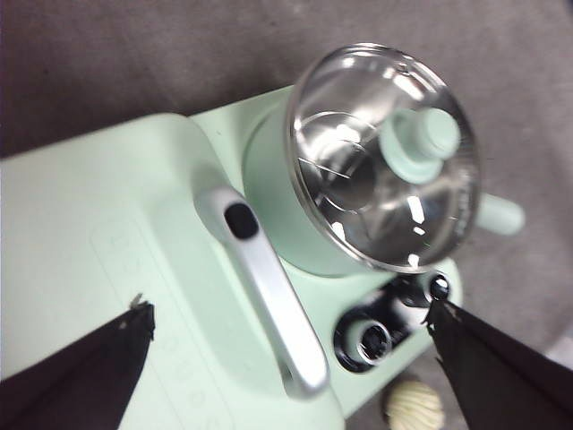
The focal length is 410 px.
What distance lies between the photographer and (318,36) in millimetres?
452

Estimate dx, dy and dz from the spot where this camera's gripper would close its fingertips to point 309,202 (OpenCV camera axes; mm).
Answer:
(9, -37, 117)

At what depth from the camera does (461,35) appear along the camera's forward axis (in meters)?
0.563

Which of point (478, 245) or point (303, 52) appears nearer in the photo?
point (303, 52)

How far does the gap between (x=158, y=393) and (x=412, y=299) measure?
22.4 centimetres

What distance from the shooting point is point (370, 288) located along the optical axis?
349 mm

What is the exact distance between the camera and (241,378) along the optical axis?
25.6 centimetres

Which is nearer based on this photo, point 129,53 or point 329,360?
point 329,360

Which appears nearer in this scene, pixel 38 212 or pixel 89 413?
pixel 89 413

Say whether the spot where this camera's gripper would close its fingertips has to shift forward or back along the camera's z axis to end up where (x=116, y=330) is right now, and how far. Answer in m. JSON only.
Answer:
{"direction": "back", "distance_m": 0.020}

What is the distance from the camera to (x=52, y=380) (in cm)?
8.1

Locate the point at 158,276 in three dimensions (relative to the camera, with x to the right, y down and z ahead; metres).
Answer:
(-0.082, 0.037, 0.248)

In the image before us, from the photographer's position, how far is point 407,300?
362 millimetres

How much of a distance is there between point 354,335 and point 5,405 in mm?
268

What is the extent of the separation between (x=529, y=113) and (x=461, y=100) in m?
0.137

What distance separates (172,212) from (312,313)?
0.446 feet

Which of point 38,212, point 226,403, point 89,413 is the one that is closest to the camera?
point 89,413

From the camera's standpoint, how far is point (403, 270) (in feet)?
0.847

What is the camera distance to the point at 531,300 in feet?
1.697

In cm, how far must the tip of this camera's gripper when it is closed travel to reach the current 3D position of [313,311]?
20.5

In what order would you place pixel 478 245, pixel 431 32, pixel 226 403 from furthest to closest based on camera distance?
pixel 431 32 > pixel 478 245 > pixel 226 403

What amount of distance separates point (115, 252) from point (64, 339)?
0.053m

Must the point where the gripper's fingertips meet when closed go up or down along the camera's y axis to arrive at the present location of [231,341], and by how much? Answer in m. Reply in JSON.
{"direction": "down", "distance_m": 0.050}

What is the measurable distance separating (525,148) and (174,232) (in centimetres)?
52.1

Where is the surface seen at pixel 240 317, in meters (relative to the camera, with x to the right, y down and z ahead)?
(-0.034, 0.066, 0.262)

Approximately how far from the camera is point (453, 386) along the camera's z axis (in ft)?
0.359

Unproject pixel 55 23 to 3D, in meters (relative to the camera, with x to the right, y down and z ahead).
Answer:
(-0.195, -0.158, 0.335)
